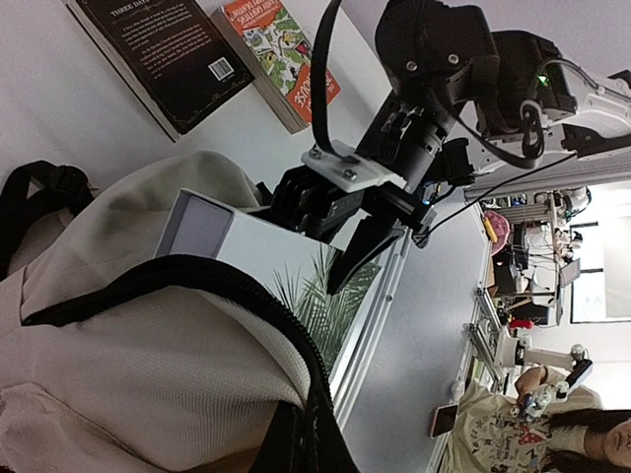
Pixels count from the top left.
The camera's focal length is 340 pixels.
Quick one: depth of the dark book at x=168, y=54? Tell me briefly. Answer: The dark book at x=168, y=54 sits 312 mm from the camera.
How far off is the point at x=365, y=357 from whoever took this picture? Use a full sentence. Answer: The camera sees the point at x=365, y=357 at a depth of 497 mm.
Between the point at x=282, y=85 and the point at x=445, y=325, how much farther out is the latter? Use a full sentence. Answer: Along the optical axis, the point at x=445, y=325 is offset behind the point at x=282, y=85 by 314 mm.
